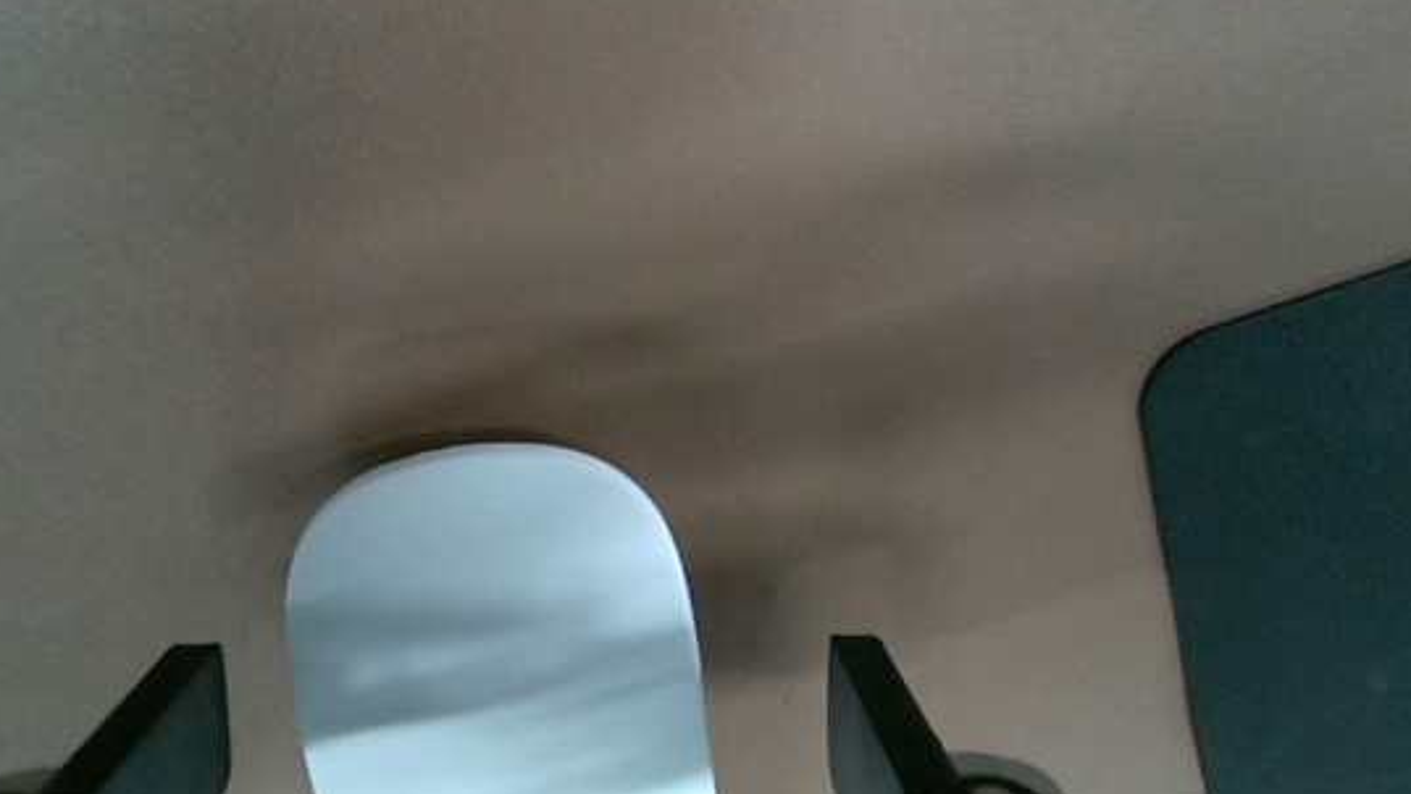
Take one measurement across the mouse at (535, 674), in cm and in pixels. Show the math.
True size ≈ 5.7 cm
Edge pixels: (297, 702), (699, 656)
Size in the image = sqrt((699 - 297)^2 + (702 - 656)^2) = 405 px
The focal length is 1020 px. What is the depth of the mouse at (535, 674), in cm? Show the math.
Distance = focal length * true size / size in the image = 1020 * 5.7 / 405 = 14.4 cm
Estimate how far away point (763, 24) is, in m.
0.126
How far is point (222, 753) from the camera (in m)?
0.150
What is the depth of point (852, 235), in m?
0.138
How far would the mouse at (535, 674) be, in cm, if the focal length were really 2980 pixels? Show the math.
Distance = focal length * true size / size in the image = 2980 * 5.7 / 405 = 41.9 cm
